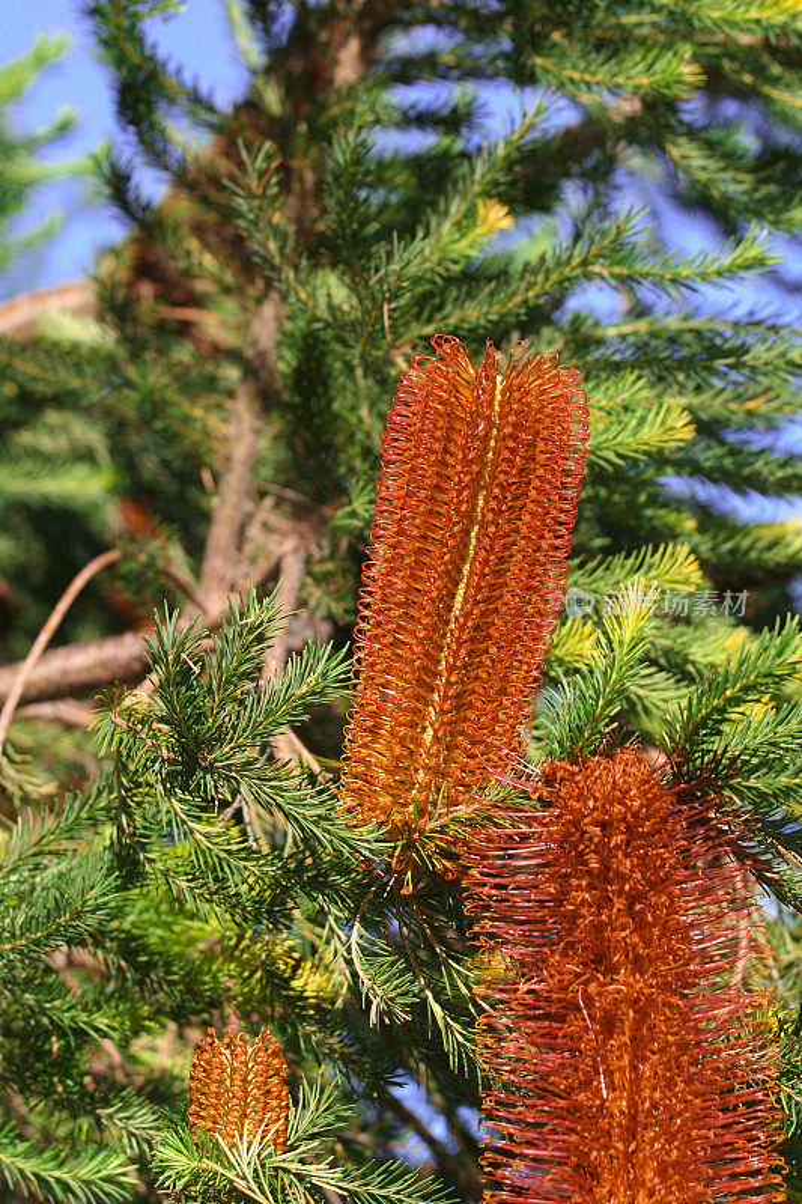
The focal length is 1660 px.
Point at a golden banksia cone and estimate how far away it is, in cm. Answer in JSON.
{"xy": [459, 580], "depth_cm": 59.2}
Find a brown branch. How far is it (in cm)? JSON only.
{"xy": [239, 453], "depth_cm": 95.7}
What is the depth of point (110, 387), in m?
1.057
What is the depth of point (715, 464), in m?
0.873
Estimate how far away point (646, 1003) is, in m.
0.552
